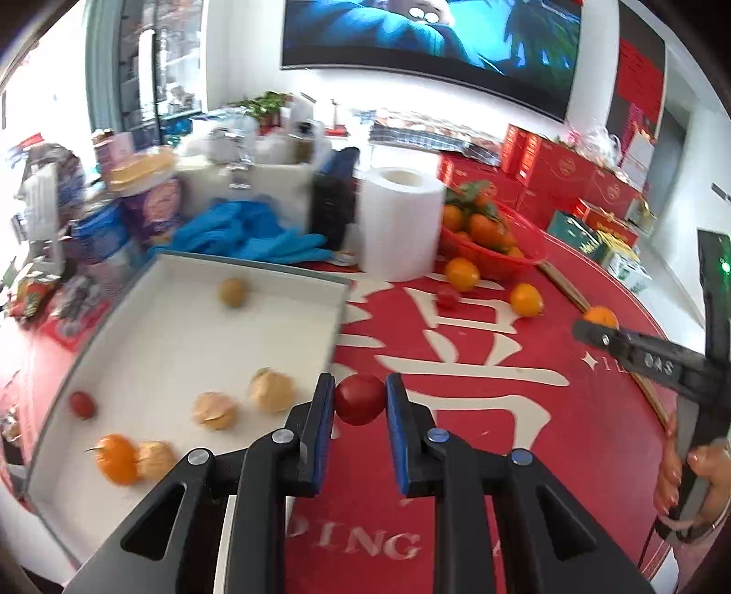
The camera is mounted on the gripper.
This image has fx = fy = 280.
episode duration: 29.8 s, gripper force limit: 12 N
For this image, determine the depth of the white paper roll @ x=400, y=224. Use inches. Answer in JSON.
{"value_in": 9.3}
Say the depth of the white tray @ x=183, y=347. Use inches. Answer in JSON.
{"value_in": 8.0}
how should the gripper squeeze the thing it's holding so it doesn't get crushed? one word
Gently
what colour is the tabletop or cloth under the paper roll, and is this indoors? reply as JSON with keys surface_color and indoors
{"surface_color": "red", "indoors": true}
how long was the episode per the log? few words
29.8 s
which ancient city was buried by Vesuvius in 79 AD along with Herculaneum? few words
Pompeii
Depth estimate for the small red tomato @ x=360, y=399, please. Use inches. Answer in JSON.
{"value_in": 4.2}
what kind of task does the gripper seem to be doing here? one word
Sorting
